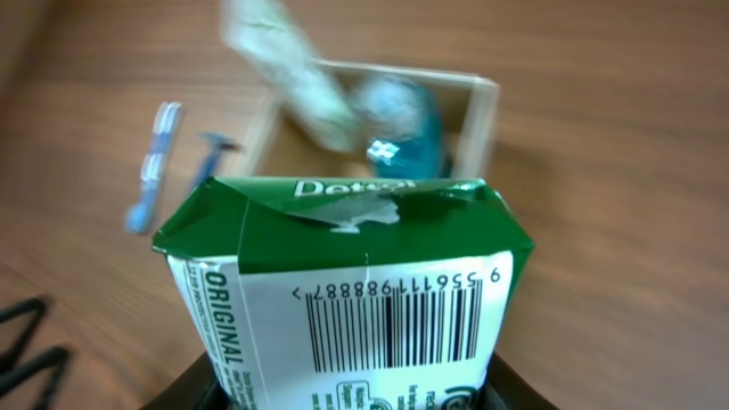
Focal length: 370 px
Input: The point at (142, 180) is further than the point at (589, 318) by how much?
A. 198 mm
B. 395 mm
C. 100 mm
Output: A.
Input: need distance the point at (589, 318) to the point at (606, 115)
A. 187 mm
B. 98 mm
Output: A.
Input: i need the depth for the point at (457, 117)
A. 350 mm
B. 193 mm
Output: A.
